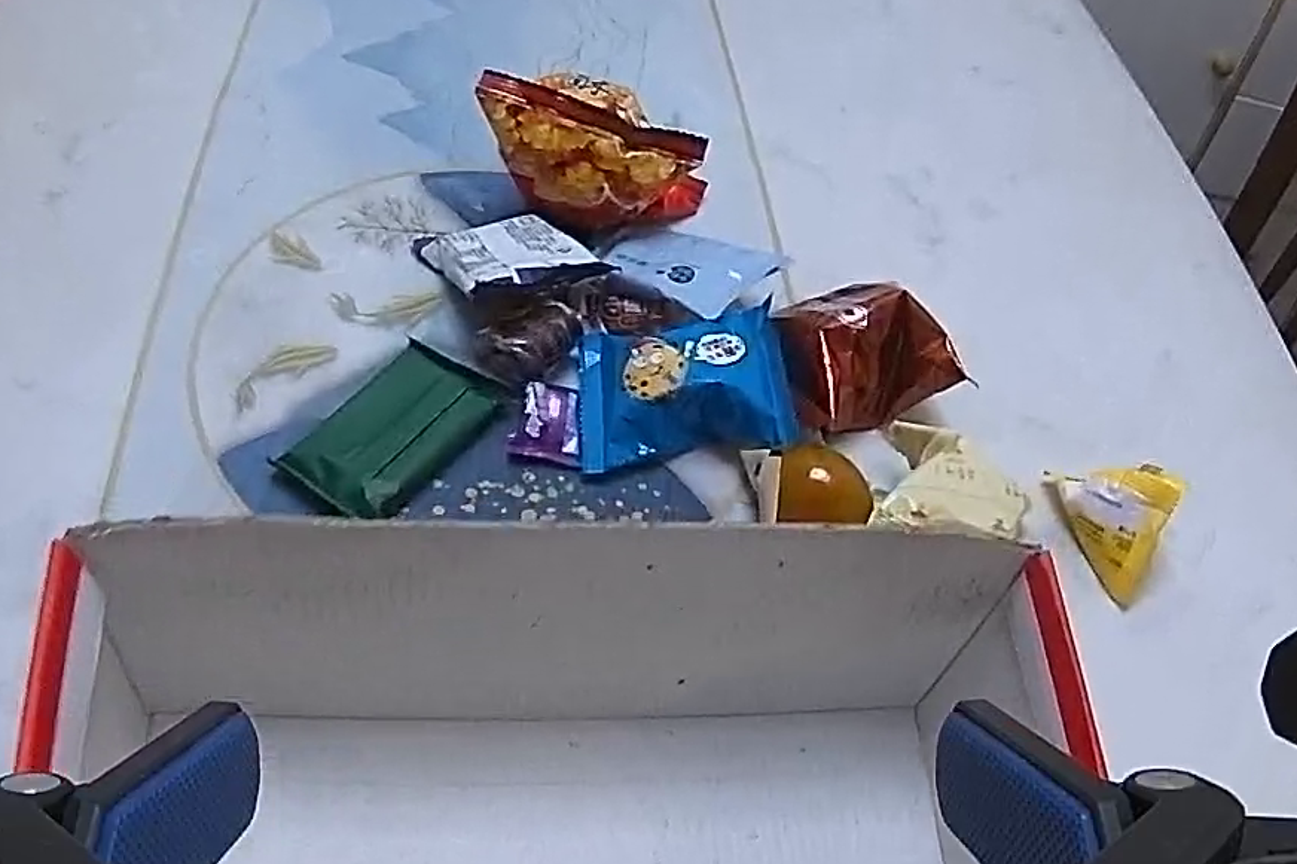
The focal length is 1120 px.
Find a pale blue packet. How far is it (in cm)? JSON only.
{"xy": [705, 272], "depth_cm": 47.8}
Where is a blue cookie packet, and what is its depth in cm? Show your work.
Location: (689, 387)
Endpoints: (579, 404), (785, 372)
Size in pixels = √((785 - 579)² + (404 - 372)²) = 208 px
True size ≈ 8.3 cm
Distance from the camera = focal length × true size / size in pixels = 1120 × 8.3 / 208 = 44.7 cm
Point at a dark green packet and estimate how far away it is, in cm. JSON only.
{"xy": [426, 406], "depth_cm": 44.3}
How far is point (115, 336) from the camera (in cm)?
45.7
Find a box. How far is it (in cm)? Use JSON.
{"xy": [591, 775], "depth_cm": 36.6}
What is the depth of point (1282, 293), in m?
1.07
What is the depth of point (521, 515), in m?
0.43
